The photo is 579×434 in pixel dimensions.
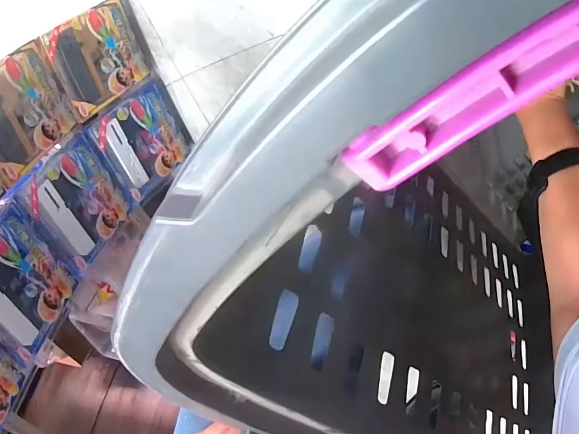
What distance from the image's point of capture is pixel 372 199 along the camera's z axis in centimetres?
39.6

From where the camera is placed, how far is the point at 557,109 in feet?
1.02

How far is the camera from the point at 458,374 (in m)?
0.35

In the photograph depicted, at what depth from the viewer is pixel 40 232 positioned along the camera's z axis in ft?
1.45

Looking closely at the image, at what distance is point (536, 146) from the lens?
31.2cm

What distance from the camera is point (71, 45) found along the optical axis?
0.47 m
